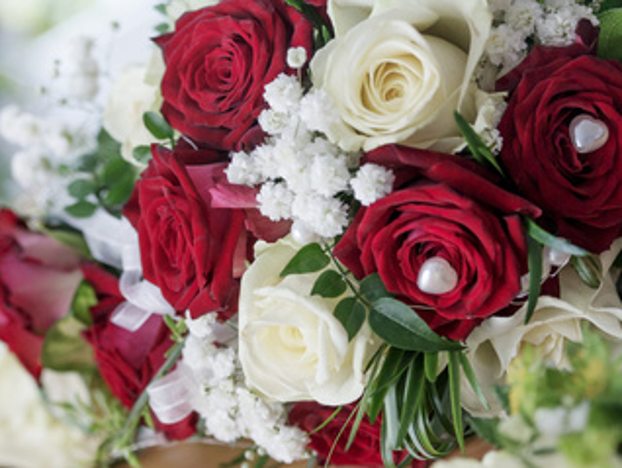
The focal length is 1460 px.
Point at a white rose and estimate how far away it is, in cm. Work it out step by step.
Position in the image: (552, 331)
Endpoints: (464, 380), (619, 300)
Apparent span = sqrt((619 - 464)^2 + (380 - 300)^2) = 174 px
Real span: about 6.0 cm
Depth = focal length * real span / apparent span = 1460 * 6.0 / 174 = 50.3 cm
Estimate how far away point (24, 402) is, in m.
0.653
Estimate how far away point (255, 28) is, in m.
0.519
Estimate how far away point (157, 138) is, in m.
0.561
